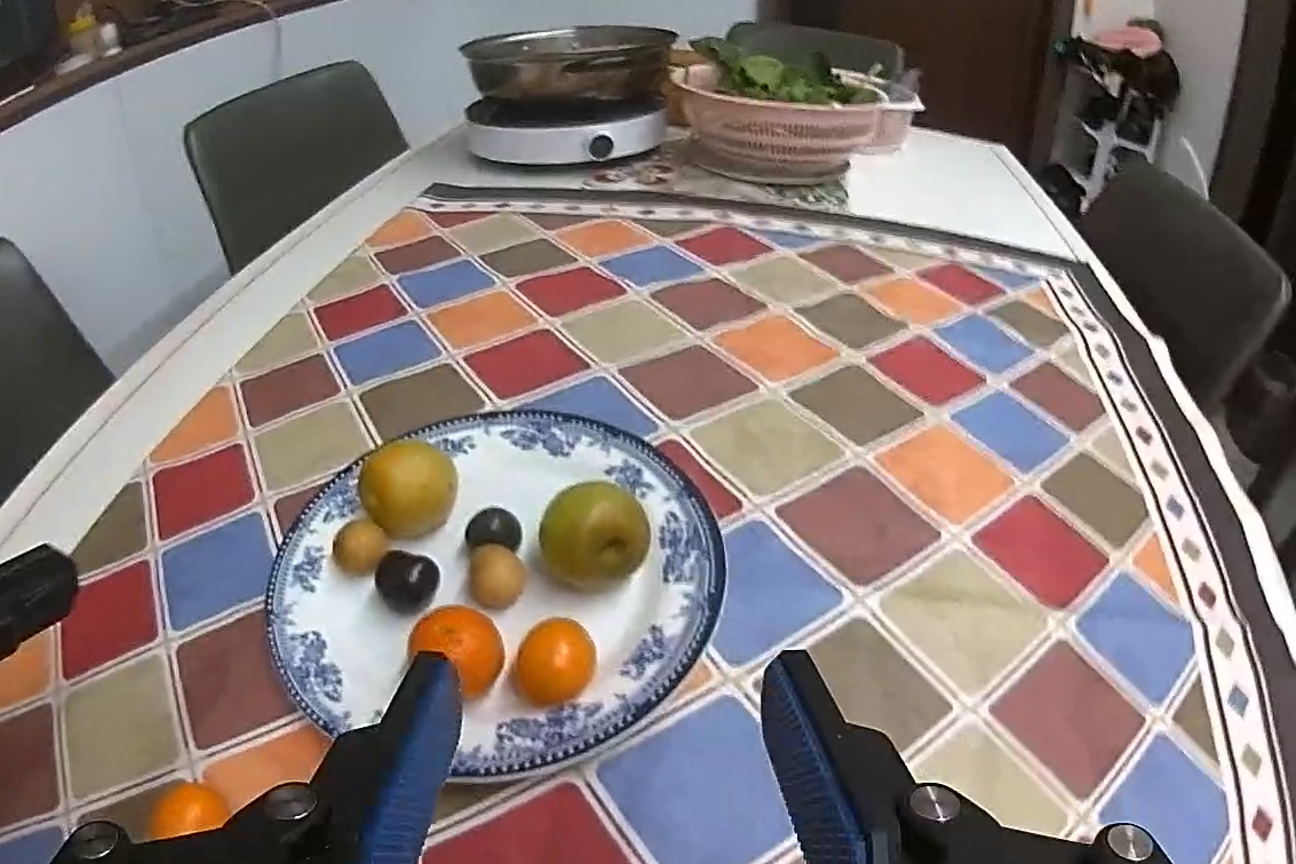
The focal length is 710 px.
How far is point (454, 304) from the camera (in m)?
0.53
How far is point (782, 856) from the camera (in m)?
0.23
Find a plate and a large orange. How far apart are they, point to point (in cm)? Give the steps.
Plate: pixel (336, 641), depth ~ 29.8 cm
Large orange: pixel (553, 667), depth ~ 26.8 cm
Offset in the image plane ~ 10.2 cm
Depth offset = 29.8 - 26.8 = 3.0 cm
Straight-line distance = sqrt(offset in the image plane**2 + depth offset**2) = sqrt(10.2**2 + 3.0**2) = 10.6 cm
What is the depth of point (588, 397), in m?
0.44
